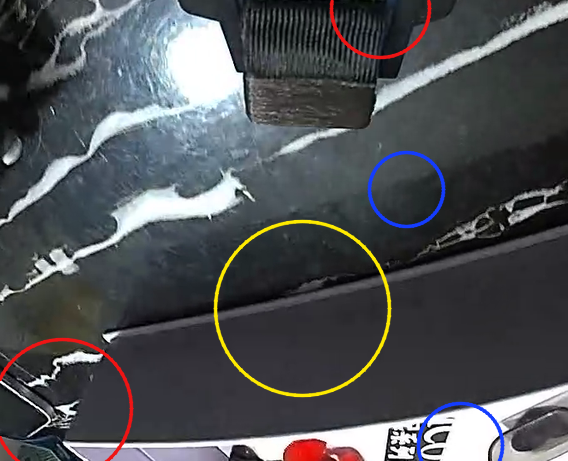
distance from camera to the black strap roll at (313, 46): 8.6 centimetres
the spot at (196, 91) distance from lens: 14.2 centimetres
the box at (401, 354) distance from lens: 14.3 centimetres
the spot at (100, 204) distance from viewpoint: 17.4 centimetres
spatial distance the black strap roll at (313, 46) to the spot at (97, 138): 9.7 centimetres
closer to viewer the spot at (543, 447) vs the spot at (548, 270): the spot at (548, 270)
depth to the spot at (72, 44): 13.7 centimetres
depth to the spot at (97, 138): 15.7 centimetres
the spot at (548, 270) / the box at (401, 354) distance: 5.1 centimetres
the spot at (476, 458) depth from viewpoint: 23.8 centimetres
